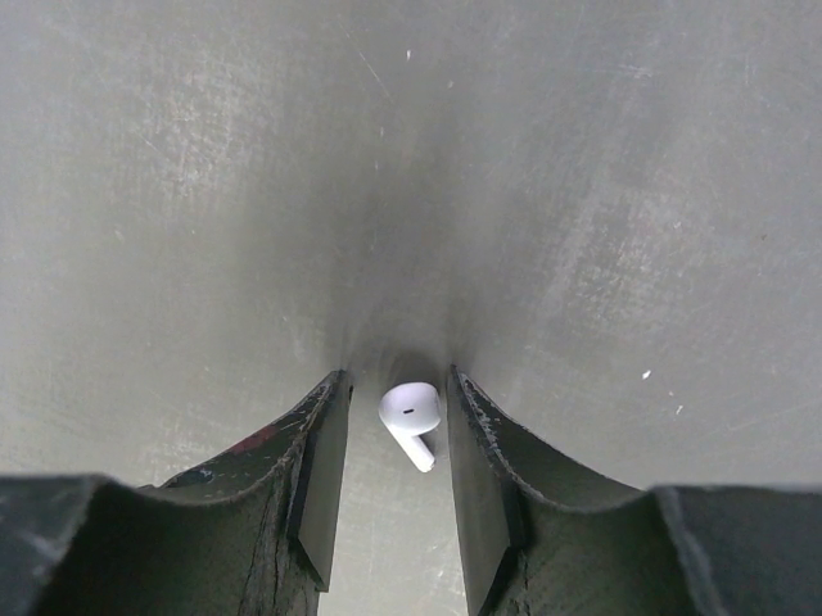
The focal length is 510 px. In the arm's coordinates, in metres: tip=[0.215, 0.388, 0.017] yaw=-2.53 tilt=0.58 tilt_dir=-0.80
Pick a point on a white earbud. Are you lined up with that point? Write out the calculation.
White earbud: pixel (409, 407)
Spot straight below the gripper: (398, 380)
Error right in the picture ~ 0.004 m
Error up in the picture ~ -0.006 m
Picture right, in the arm's axes = (cos(yaw), sin(yaw)) = (cos(-2.53), sin(-2.53)) = (-0.819, -0.574)
Picture up, in the arm's axes = (-sin(yaw), cos(yaw)) = (0.574, -0.819)
Move = error right * picture right + error up * picture up = 0.004 * (-0.819, -0.574) + (-0.006) * (0.574, -0.819) = (-0.007, 0.003) m
New position = tip + move = (0.215, 0.388) + (-0.007, 0.003) = (0.208, 0.391) m
Distance to move = sqrt((-0.007)**2 + 0.003**2) = 0.008 m
Lined up (within 0.02 m)? 0.008 < 0.02, so yes
